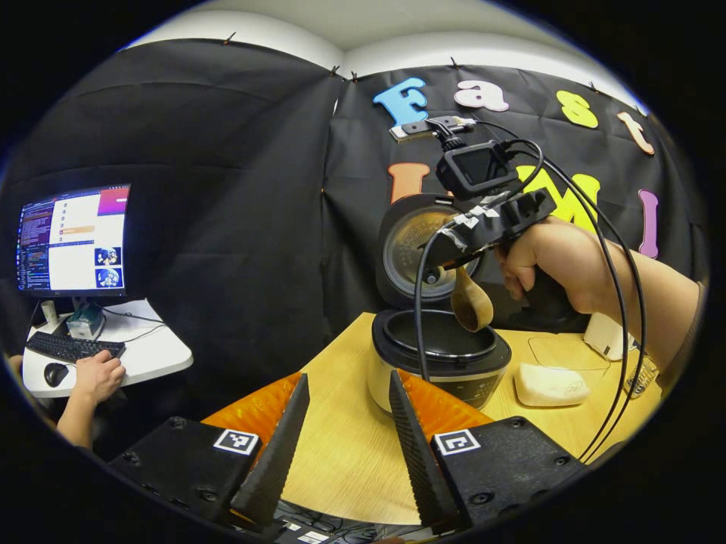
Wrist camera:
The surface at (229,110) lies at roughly 22.4 inches from the camera.
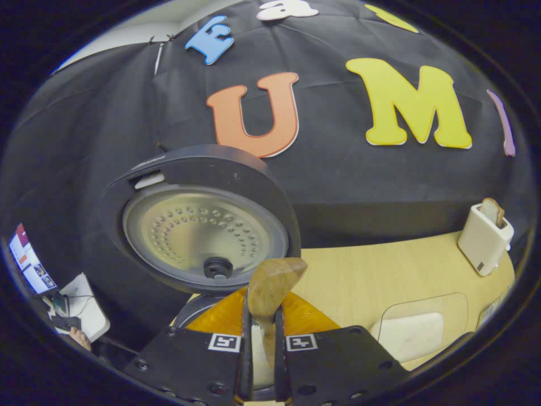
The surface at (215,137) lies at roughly 24.2 inches from the camera.
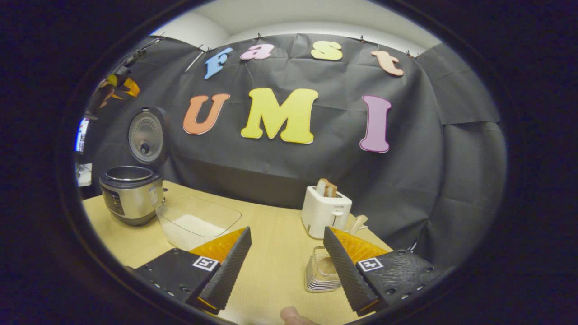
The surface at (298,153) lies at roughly 25.3 inches from the camera.
